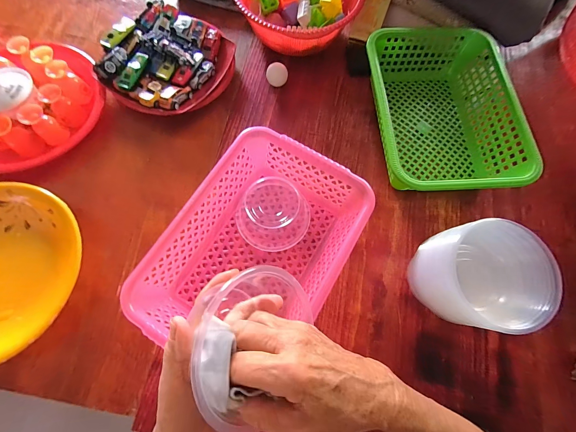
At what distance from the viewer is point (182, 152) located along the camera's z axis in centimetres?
45.7

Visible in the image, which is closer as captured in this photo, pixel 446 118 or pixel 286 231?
pixel 286 231

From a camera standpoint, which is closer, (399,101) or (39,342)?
(39,342)

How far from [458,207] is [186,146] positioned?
47.3 centimetres

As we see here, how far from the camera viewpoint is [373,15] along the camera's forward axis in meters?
0.513

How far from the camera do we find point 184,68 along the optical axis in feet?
1.466

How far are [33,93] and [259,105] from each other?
360 millimetres

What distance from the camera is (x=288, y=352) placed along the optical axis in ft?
0.585

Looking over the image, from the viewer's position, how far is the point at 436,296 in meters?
0.312

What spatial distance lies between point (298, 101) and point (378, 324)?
40.4 cm

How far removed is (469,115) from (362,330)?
0.432 meters

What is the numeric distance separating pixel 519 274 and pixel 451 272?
91mm

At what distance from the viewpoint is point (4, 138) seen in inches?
16.20

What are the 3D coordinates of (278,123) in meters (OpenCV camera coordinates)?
(-0.017, -0.169, 0.487)

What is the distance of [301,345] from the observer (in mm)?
184

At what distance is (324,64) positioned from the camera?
52.0 cm

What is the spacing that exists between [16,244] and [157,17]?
445 millimetres

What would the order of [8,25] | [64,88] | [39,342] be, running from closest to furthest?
1. [39,342]
2. [64,88]
3. [8,25]

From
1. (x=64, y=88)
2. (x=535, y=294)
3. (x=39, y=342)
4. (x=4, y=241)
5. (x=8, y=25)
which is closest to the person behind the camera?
(x=535, y=294)

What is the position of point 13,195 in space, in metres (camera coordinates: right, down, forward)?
(-0.408, -0.030, 0.394)

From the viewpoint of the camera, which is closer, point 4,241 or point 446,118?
point 4,241

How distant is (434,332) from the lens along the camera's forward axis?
1.239ft

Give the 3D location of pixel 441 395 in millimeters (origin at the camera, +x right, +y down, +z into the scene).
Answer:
(206, 240, 355)
